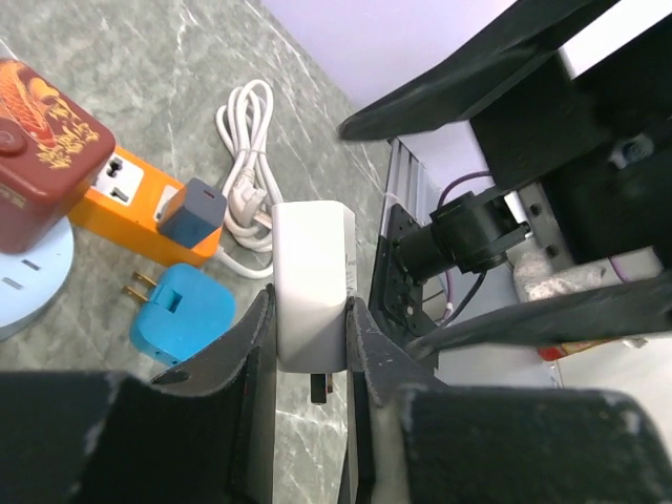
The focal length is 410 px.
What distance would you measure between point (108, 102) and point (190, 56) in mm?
132

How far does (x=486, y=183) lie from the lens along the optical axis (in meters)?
0.76

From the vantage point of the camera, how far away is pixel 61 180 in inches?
6.77

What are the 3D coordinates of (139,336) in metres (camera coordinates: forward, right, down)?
(0.246, -0.117, 0.049)

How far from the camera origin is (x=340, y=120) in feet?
1.99

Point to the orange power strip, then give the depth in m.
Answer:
[142,223], 0.258 m

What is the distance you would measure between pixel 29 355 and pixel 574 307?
251 mm

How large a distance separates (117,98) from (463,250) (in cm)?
36.1

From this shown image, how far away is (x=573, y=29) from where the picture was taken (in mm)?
135

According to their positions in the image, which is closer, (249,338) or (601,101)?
(249,338)

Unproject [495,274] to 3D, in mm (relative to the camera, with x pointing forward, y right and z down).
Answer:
(797, 312, 39)

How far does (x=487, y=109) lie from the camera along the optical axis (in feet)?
0.60

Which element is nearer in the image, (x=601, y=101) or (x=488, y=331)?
(x=488, y=331)

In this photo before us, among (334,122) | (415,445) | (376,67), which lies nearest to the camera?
(415,445)

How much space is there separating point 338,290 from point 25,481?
4.33 inches

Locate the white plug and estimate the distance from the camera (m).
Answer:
(311,276), 0.137 m

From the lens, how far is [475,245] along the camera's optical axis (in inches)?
17.38

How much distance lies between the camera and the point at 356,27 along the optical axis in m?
0.61

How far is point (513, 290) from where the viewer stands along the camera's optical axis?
83.5 centimetres
